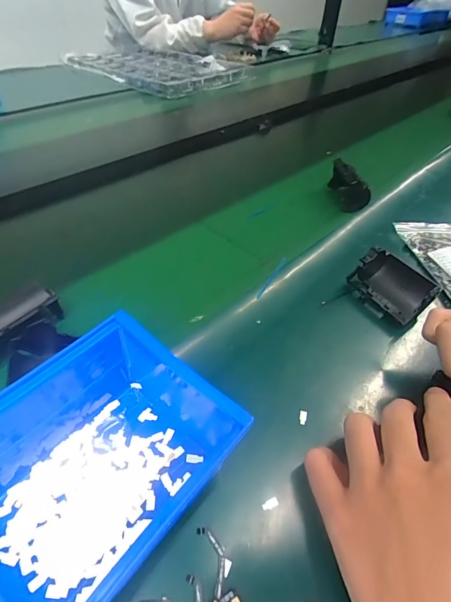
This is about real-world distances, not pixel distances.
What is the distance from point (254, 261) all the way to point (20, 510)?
297mm

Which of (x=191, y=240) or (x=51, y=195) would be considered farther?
(x=51, y=195)

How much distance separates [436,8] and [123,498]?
2.794 meters

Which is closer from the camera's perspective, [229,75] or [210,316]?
[210,316]

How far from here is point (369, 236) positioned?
16.52 inches

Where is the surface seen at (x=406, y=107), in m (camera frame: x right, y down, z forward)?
(0.584, -0.625, 1.118)

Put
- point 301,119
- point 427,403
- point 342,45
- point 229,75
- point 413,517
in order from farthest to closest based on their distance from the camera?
1. point 342,45
2. point 229,75
3. point 301,119
4. point 427,403
5. point 413,517

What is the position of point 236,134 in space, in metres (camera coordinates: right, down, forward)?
(0.020, -0.312, 0.650)

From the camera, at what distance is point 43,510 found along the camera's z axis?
7.88 inches

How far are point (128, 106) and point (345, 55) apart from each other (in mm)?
1024

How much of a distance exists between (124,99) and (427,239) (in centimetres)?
71.6

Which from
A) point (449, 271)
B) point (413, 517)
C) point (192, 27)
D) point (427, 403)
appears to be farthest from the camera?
point (192, 27)

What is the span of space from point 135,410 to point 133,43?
128.3 centimetres

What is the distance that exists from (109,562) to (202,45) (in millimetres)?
1319

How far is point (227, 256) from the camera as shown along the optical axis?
0.399 m

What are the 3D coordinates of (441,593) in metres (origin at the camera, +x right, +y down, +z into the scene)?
(0.090, 0.122, 0.144)

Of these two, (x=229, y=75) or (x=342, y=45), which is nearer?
(x=229, y=75)

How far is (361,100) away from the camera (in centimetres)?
91.5

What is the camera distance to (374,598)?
15.8 centimetres

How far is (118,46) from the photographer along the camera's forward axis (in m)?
1.164

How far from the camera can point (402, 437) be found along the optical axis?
0.643 ft

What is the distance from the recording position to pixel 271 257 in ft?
1.317

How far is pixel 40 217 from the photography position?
0.438 meters
